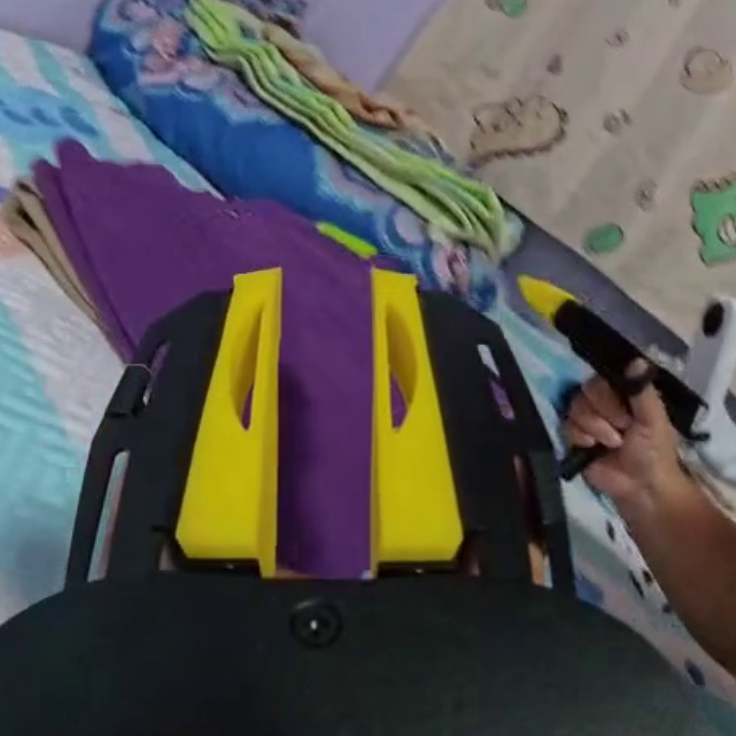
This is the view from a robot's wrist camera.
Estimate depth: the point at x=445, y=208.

Somewhere near 54.9 centimeters.

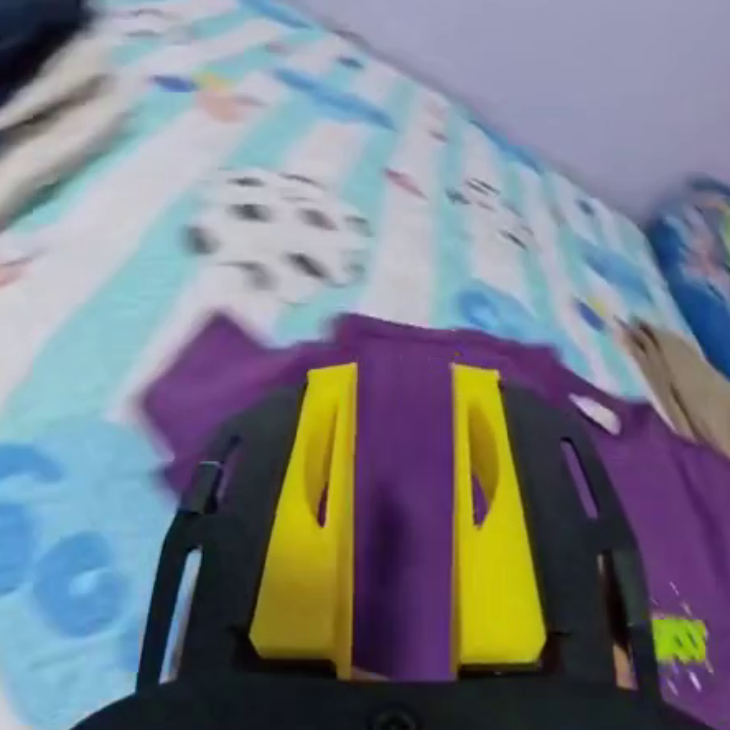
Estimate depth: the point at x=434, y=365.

Somewhere near 42.4 centimeters.

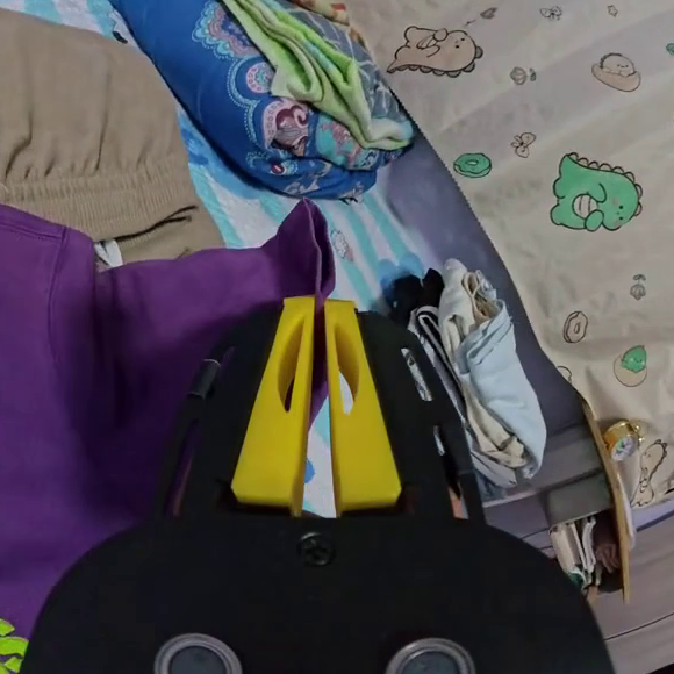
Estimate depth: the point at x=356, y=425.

Somewhere near 7.9 centimeters.

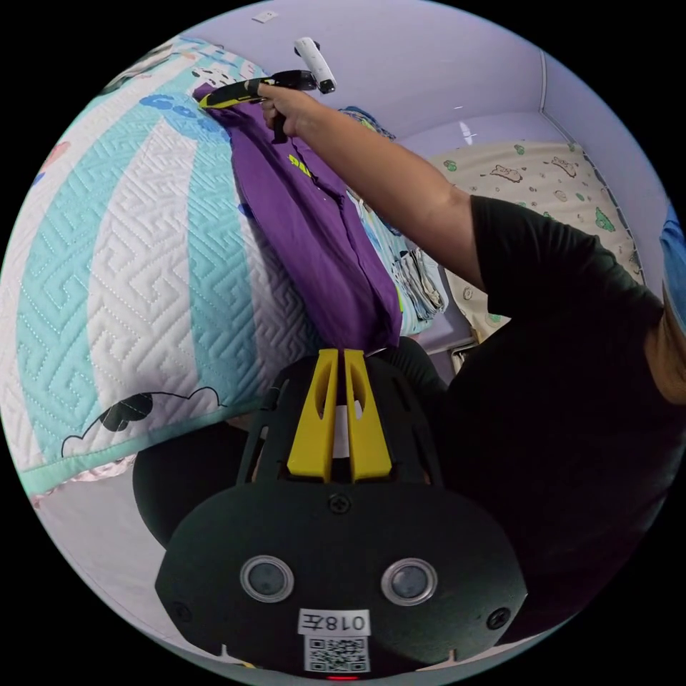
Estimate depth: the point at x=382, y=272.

Somewhere near 50.6 centimeters.

